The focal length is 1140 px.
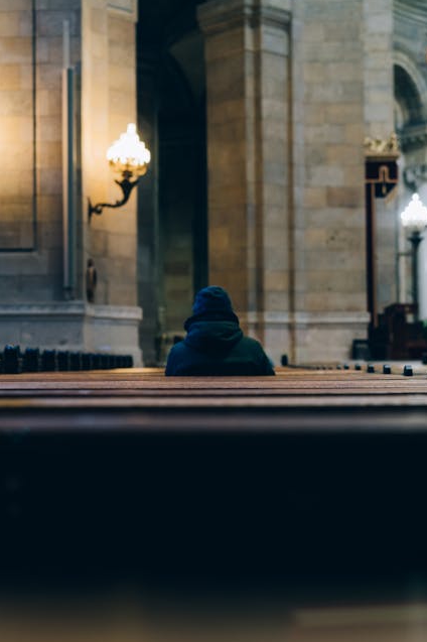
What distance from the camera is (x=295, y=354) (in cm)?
1584

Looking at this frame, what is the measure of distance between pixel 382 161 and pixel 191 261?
336 inches

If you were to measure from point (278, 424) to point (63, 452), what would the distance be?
0.86 ft

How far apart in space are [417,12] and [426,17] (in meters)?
0.39

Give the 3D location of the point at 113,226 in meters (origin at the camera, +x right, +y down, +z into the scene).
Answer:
(-1.17, -1.11, 13.37)

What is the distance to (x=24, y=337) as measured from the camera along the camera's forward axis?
12.0m

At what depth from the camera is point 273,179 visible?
51.9 feet

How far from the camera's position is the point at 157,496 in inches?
52.0

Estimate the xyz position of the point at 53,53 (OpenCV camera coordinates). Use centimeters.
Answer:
(-169, -283, 1212)

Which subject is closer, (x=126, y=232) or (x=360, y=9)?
(x=126, y=232)

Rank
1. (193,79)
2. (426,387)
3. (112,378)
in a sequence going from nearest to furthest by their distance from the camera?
(426,387) < (112,378) < (193,79)

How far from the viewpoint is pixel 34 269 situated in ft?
39.6

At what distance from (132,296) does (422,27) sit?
48.8ft

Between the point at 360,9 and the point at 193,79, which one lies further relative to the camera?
the point at 193,79

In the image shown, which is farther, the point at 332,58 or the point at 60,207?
the point at 332,58

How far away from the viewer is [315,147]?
16.4 meters

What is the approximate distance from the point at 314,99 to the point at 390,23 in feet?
8.97

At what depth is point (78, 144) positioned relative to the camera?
39.8 ft

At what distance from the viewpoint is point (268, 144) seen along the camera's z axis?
1577 centimetres

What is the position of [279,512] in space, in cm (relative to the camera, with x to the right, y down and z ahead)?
(8, 22, 133)

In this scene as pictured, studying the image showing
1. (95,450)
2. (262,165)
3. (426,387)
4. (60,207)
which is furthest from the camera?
(262,165)

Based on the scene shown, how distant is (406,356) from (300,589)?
49.8ft

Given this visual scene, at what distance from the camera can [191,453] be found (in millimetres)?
1274
